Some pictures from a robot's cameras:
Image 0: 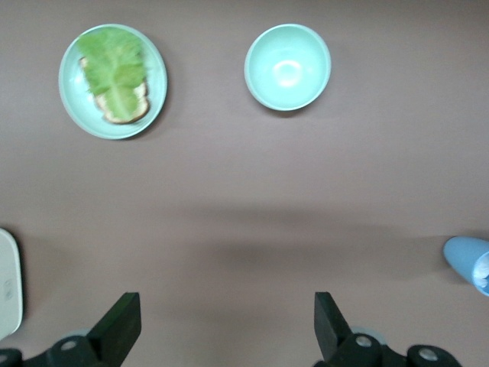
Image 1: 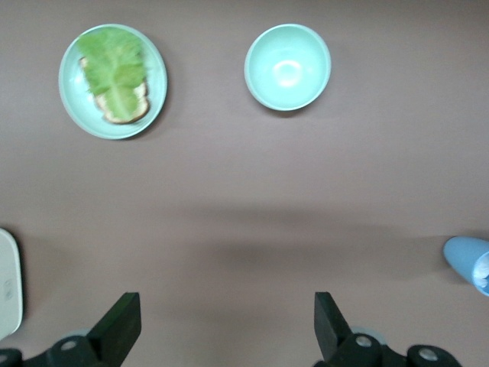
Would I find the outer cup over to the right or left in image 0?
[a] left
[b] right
[b]
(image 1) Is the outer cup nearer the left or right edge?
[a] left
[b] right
[b]
